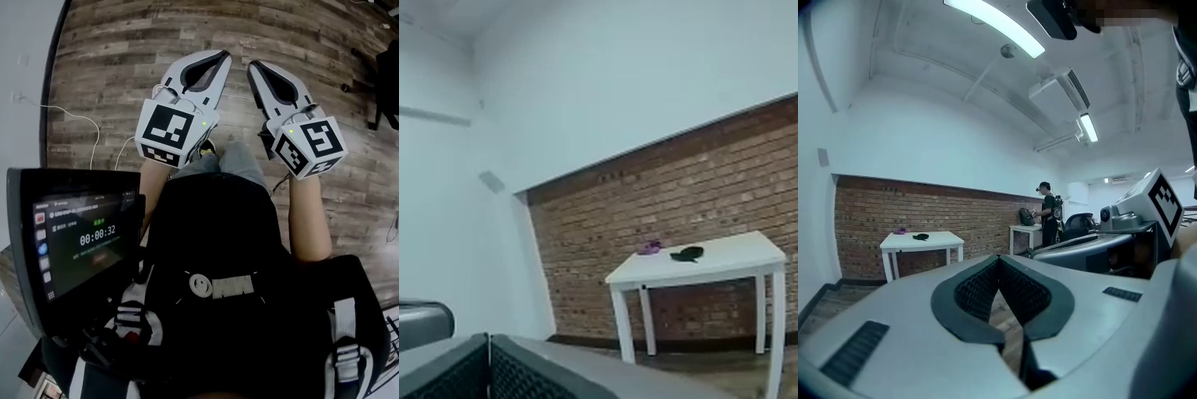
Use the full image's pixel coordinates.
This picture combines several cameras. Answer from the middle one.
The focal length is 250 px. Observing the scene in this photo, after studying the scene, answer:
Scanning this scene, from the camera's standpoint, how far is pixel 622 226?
192.2 centimetres

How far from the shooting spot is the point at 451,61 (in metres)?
1.761

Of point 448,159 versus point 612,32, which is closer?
point 448,159

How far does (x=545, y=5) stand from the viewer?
6.376 ft

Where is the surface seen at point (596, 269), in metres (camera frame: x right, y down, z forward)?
(-0.003, 0.547, 1.999)

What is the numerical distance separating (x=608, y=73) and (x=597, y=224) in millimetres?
1127

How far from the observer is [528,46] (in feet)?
6.709

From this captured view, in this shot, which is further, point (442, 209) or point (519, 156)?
point (519, 156)

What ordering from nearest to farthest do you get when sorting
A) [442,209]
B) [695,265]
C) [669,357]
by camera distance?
[695,265]
[442,209]
[669,357]

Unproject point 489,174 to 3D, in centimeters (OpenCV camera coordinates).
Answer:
(-85.5, -21.7, 186.5)

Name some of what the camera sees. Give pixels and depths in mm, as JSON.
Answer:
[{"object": "small white table", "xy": [697, 267], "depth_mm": 1181}]

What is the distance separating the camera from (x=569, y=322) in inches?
81.95

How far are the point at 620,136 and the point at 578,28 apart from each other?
0.957 m

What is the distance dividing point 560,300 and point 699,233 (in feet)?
4.121

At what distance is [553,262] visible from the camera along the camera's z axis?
7.112ft

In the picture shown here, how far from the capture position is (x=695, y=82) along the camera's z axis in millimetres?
1561

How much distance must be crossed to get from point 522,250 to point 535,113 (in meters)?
1.195

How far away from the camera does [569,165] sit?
6.391 feet
